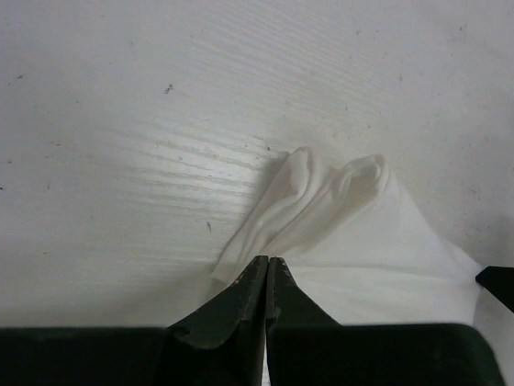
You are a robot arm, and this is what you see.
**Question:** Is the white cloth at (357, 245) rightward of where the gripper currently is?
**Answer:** yes

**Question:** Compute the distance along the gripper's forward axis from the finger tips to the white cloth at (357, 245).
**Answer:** Looks like 0.037 metres.

